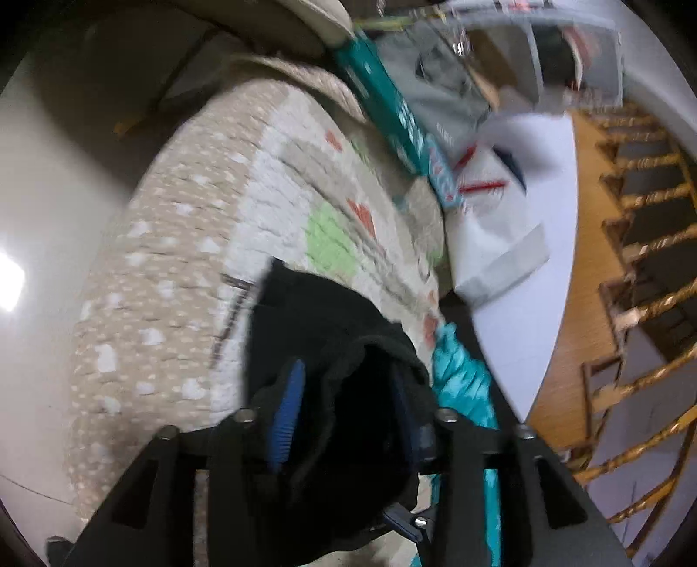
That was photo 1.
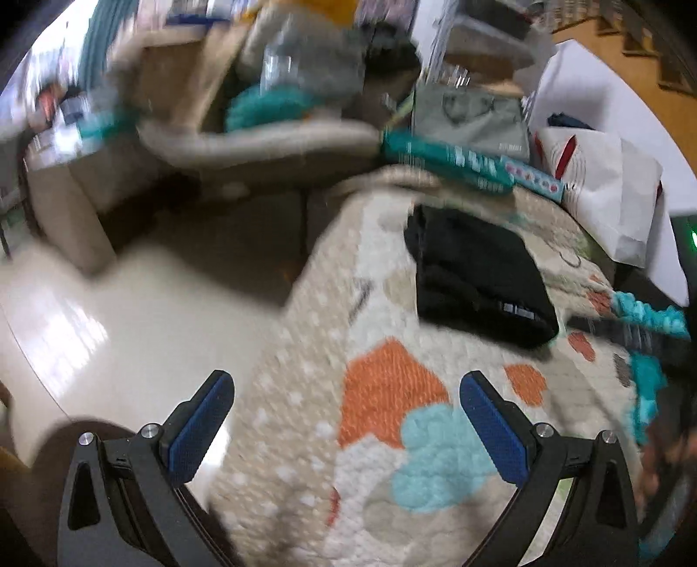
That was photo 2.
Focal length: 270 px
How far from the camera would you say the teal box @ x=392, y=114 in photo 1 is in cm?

About 39.2 centimeters

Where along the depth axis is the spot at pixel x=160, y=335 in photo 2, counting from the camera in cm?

About 55.1 centimeters

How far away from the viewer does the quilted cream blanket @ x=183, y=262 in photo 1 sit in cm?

About 14.1 centimeters

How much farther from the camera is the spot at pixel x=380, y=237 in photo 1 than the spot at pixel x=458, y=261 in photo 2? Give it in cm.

17.0 centimeters

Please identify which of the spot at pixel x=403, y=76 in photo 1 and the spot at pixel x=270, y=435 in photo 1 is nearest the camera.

The spot at pixel x=270, y=435 in photo 1

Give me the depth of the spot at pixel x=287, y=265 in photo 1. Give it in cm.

About 20.0 centimeters

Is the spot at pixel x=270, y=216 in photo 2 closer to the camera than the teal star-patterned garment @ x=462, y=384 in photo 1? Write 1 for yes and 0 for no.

0

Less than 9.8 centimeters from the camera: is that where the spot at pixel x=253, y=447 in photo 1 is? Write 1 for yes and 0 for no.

1

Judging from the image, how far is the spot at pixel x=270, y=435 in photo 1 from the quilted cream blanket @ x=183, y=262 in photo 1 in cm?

About 12.2 centimeters

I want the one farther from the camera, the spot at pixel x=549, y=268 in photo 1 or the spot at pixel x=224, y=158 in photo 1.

The spot at pixel x=549, y=268 in photo 1

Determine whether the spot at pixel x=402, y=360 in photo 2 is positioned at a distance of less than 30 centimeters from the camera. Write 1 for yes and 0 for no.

1

